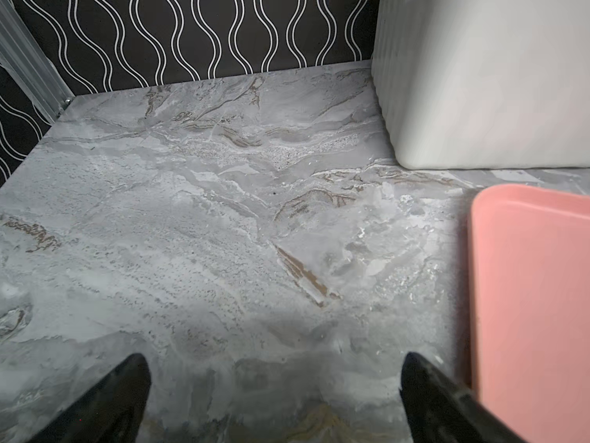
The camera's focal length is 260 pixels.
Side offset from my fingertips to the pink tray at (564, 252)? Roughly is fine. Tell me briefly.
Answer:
18 centimeters right, approximately.
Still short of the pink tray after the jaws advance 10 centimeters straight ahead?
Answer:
No
